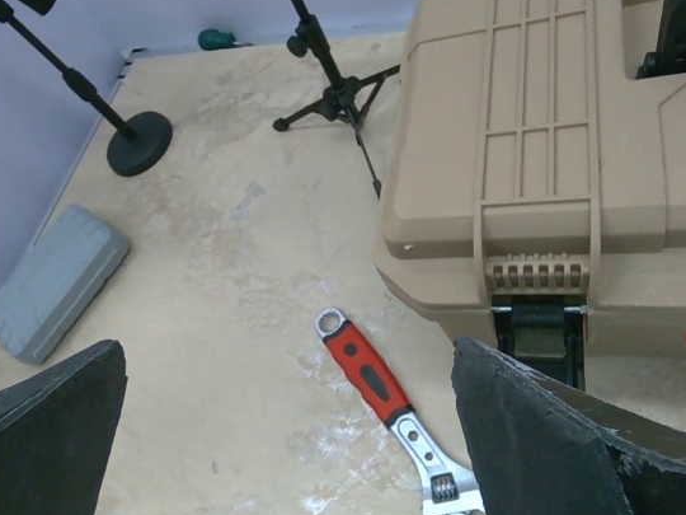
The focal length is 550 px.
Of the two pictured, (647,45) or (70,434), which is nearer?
(70,434)

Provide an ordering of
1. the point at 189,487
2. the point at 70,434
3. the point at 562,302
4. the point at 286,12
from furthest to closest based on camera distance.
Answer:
the point at 286,12 > the point at 189,487 > the point at 562,302 > the point at 70,434

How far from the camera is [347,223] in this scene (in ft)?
1.98

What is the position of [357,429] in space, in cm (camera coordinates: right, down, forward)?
(1.2, 15.4, 49.1)

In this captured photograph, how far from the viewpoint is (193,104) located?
799 mm

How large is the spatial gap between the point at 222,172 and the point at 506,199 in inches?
19.01

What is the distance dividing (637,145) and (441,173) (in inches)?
3.78

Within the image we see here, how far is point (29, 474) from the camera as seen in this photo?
3.36 inches

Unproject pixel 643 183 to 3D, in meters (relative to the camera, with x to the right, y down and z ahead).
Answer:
(0.142, -0.035, 0.278)

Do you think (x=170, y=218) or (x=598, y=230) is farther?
(x=170, y=218)

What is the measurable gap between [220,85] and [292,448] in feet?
1.75

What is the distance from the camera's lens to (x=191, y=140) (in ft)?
2.50

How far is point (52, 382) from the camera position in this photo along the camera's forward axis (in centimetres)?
10.1

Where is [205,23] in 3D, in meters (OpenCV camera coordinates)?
(-0.215, -0.361, 0.850)

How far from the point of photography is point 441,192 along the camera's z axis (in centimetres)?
31.7

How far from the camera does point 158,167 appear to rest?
760 mm

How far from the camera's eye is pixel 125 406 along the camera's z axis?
1.932ft

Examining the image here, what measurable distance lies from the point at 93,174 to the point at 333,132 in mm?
390

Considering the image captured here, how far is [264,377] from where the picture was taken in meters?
0.55

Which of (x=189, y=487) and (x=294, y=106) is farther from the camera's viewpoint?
(x=294, y=106)

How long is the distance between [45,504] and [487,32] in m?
0.35

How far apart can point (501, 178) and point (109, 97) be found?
2.683ft

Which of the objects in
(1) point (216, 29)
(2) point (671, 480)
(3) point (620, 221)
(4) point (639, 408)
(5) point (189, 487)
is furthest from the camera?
(1) point (216, 29)
